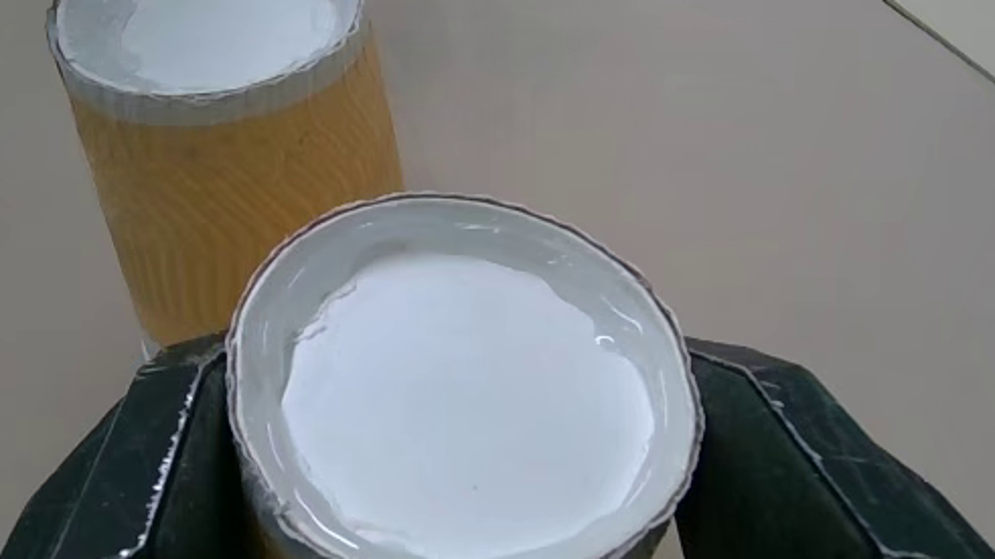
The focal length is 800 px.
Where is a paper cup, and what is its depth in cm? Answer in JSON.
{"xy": [467, 416], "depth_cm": 8.2}
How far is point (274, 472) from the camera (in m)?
0.075
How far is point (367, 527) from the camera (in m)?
0.073
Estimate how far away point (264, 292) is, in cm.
8.8
